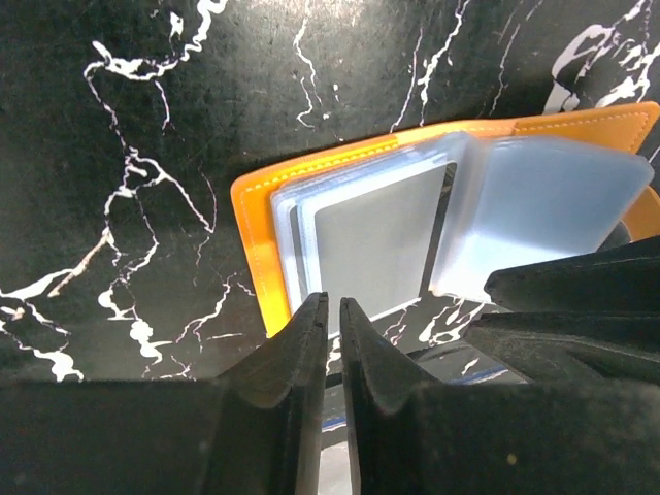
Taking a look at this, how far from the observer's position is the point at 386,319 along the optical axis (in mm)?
251

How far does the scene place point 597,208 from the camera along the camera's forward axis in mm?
159

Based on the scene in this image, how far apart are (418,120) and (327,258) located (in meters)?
0.059

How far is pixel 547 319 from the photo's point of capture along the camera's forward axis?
0.136 m

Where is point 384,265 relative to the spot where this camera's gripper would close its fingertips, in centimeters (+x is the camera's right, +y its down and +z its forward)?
(2.2, -1.2, 3.7)

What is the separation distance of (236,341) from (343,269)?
72 millimetres

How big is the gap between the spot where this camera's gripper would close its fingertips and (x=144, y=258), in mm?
66

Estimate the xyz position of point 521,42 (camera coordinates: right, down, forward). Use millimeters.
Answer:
(60, -65, 139)

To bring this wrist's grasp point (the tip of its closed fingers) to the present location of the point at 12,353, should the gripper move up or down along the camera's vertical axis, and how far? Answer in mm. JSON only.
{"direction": "down", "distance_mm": 20}

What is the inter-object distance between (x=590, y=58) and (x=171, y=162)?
0.480ft

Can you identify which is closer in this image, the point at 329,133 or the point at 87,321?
the point at 329,133

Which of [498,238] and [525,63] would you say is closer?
[525,63]

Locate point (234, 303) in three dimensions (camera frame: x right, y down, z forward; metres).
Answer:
(-0.041, 0.024, 0.191)

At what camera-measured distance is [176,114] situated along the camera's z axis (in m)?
0.119

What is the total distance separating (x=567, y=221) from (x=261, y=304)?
0.123 meters

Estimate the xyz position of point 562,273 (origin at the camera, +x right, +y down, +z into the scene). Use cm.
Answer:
(8.1, 0.9, 15.2)

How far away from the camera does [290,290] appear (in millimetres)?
174

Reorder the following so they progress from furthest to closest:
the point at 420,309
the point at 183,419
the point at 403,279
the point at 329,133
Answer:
the point at 420,309, the point at 403,279, the point at 329,133, the point at 183,419

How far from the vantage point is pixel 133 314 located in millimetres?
173

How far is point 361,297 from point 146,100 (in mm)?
119

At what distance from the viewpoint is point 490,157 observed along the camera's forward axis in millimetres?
158

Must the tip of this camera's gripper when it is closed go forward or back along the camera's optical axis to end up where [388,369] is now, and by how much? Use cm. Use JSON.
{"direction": "back", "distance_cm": 6.6}

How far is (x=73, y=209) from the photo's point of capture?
0.425 ft

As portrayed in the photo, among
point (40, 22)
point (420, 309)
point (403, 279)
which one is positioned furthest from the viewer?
point (420, 309)

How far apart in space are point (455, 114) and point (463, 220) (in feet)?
0.148

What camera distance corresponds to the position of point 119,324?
175 millimetres

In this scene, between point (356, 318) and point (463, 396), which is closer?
point (463, 396)
